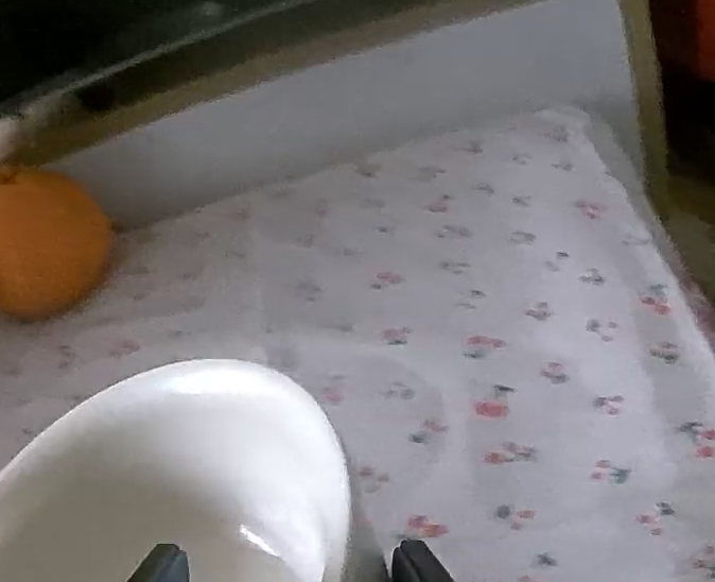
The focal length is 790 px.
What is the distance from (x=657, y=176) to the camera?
1.868ft

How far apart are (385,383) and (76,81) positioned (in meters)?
0.27

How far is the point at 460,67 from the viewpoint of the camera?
506 mm

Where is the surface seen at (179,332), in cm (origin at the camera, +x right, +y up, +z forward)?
(-9.8, -2.3, 42.9)

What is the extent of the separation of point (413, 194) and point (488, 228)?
0.07 metres

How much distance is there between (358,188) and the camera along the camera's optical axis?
0.49 meters

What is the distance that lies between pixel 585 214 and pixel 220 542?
0.29 meters

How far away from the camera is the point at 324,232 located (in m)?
0.46

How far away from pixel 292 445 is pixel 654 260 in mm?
260

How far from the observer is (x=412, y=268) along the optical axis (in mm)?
415

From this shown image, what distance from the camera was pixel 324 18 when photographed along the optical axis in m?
0.50

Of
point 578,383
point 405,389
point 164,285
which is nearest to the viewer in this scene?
point 578,383

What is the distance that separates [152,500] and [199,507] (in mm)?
12

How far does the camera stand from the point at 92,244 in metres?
0.48

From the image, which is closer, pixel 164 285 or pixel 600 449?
pixel 600 449

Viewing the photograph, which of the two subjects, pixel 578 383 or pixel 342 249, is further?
pixel 342 249

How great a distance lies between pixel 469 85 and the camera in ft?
1.68

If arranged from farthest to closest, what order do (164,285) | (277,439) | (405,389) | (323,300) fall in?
(164,285) → (323,300) → (405,389) → (277,439)

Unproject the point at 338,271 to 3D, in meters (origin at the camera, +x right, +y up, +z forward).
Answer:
(-0.010, 0.011, 0.432)

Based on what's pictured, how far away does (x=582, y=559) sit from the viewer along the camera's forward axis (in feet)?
0.83

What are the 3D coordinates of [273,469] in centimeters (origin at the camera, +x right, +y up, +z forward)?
(-1.7, -3.7, 15.9)

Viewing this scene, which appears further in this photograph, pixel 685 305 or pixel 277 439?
pixel 685 305

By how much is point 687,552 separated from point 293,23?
40.7cm
